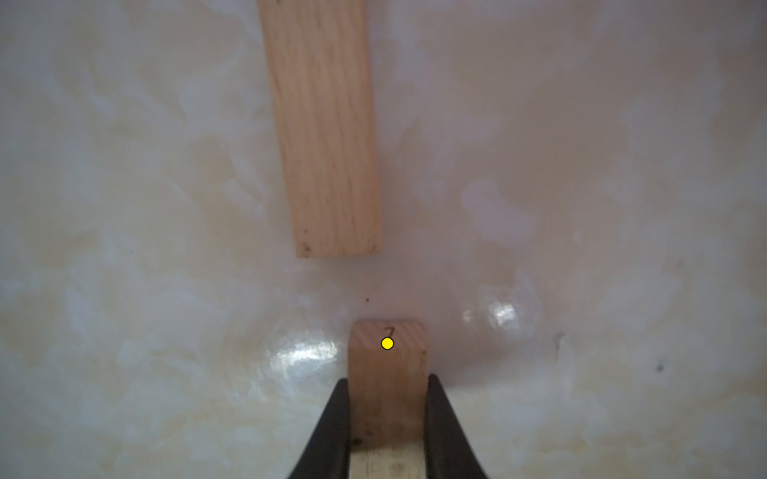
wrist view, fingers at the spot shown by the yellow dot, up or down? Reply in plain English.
Up, in the image.
